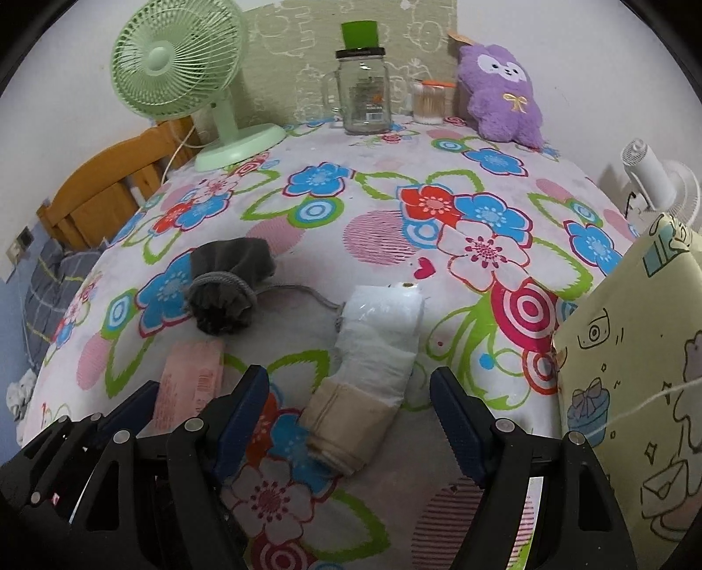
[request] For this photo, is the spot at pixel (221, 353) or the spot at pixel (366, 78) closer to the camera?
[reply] The spot at pixel (221, 353)
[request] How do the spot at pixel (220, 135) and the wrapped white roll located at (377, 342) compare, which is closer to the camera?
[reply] The wrapped white roll located at (377, 342)
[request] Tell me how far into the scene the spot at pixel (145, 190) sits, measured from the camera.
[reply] 52.3 centimeters
